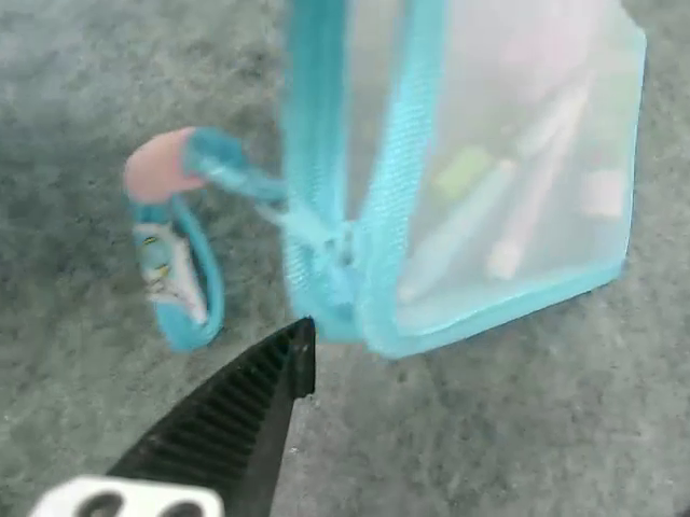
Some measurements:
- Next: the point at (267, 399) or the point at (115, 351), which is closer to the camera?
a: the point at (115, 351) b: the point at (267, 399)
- b
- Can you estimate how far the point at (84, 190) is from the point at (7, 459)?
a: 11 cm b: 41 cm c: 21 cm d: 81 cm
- a
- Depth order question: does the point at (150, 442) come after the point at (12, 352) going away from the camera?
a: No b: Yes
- a
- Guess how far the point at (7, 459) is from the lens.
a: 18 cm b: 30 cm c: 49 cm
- a
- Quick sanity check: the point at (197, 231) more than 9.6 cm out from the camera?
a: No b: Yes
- b
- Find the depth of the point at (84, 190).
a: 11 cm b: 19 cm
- b
